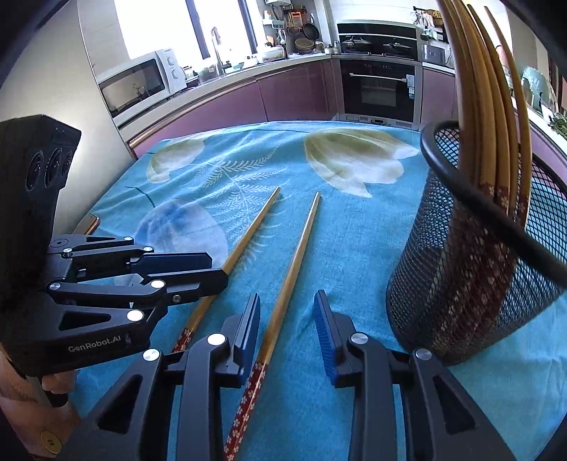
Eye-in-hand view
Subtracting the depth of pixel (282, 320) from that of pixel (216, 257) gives 0.042 m.
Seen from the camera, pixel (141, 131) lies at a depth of 0.481 m.
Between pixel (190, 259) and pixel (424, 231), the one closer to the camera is pixel (424, 231).
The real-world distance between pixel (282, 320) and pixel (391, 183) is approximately 0.158 m.
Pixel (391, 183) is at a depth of 0.185 m.
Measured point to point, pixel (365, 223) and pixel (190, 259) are 0.134 m apart.
